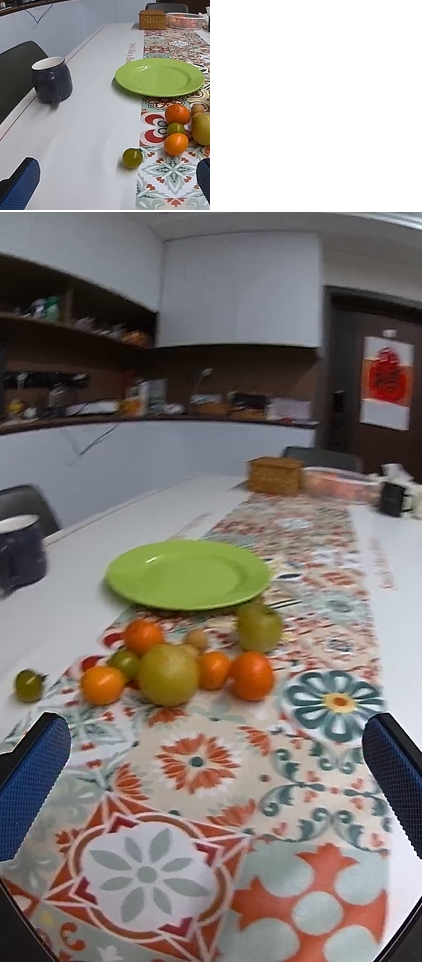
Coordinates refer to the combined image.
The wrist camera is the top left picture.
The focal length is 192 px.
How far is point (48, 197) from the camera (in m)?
0.221
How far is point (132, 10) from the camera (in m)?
1.936
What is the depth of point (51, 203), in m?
0.213
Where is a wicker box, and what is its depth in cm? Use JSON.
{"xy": [152, 19], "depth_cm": 99.6}
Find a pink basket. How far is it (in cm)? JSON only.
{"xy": [185, 20], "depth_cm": 99.8}
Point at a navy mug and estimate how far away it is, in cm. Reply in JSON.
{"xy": [51, 80], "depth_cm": 36.6}
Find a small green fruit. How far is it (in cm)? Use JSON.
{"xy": [132, 158], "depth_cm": 24.8}
